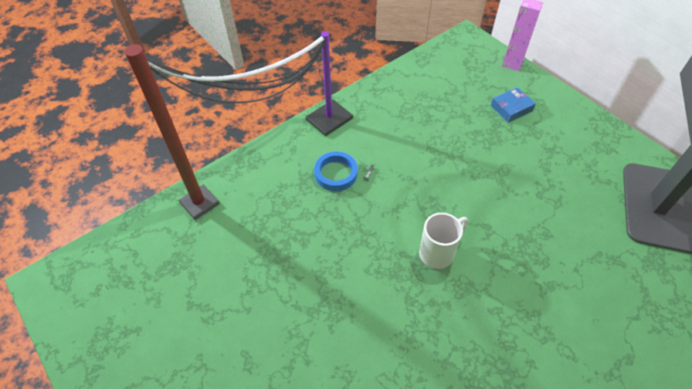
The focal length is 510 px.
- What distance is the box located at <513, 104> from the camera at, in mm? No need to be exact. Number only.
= 1295
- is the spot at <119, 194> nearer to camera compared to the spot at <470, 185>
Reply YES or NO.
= NO
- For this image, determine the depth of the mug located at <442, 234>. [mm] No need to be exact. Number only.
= 1080
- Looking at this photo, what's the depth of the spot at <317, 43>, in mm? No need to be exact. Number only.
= 1092
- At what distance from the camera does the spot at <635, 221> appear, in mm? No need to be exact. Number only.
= 1111
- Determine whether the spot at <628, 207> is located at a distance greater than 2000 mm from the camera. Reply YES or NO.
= NO
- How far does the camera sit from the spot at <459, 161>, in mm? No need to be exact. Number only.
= 1225
